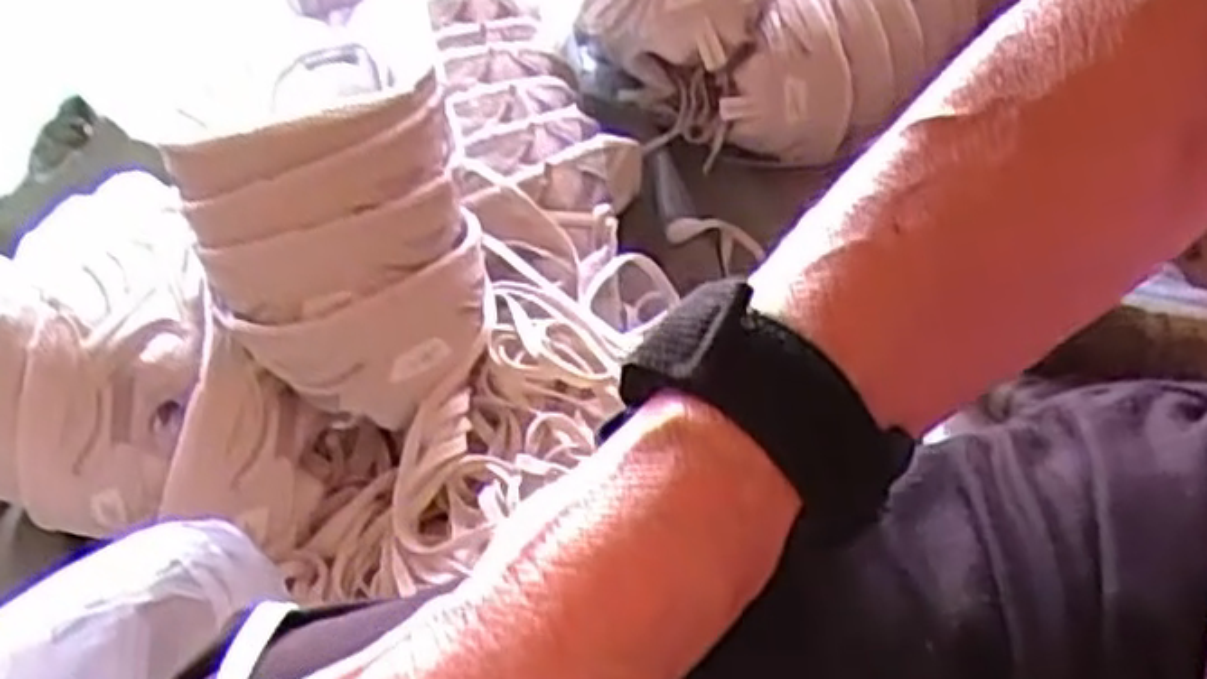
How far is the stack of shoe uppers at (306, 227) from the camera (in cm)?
63.0
